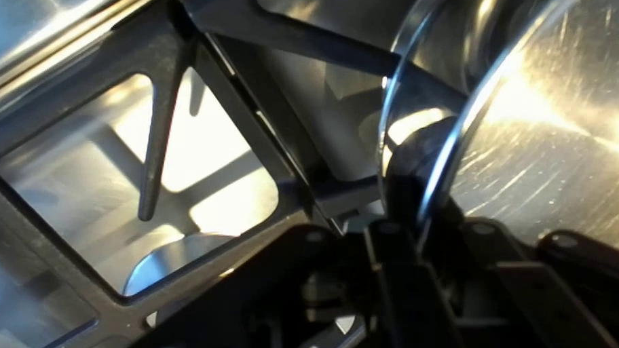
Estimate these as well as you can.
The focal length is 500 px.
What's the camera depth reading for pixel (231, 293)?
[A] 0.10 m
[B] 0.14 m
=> [A]
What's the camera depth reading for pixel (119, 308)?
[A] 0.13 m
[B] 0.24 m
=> [B]
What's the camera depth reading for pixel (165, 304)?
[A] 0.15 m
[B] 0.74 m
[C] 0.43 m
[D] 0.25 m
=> [D]
